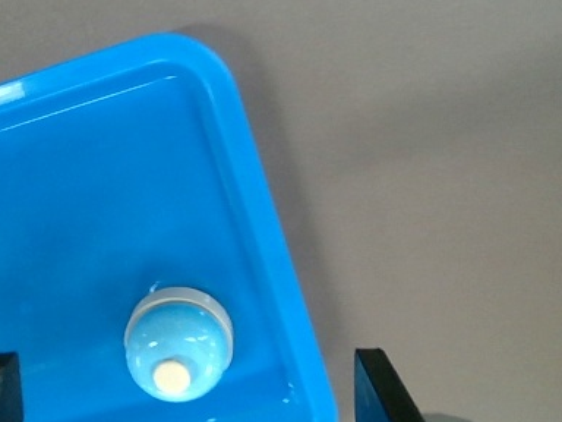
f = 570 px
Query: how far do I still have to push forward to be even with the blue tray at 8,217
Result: 6.7 in
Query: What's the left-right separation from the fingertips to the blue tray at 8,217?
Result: Left: 4.5 in
